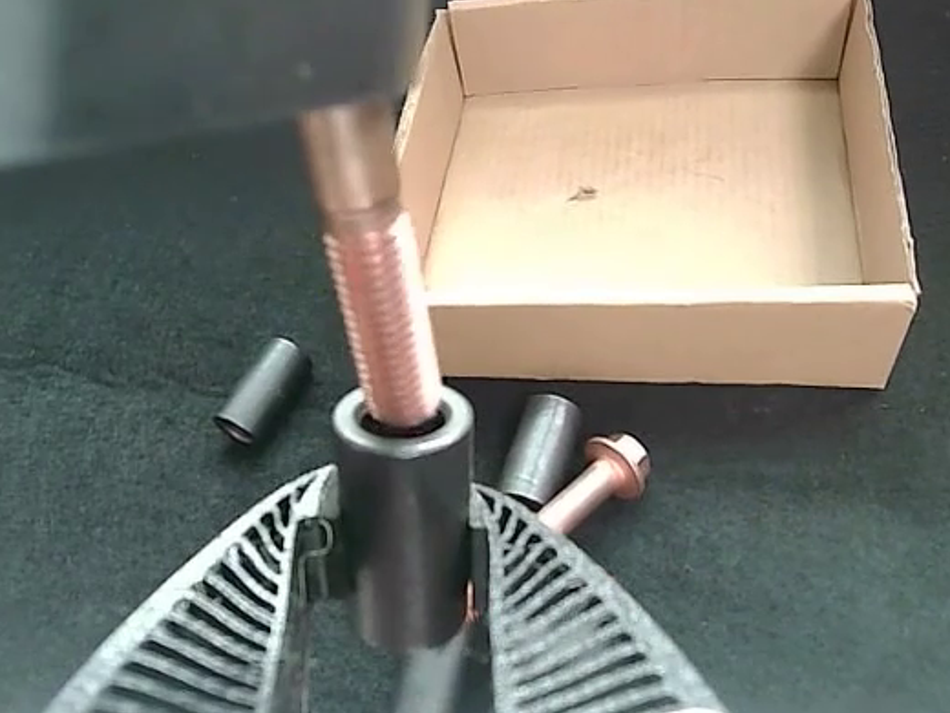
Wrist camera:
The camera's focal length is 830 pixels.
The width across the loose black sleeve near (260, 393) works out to 0.8 in.
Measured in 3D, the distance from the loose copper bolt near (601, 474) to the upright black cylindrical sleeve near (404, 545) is 5.6 in.
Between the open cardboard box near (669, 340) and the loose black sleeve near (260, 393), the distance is 5.5 in.
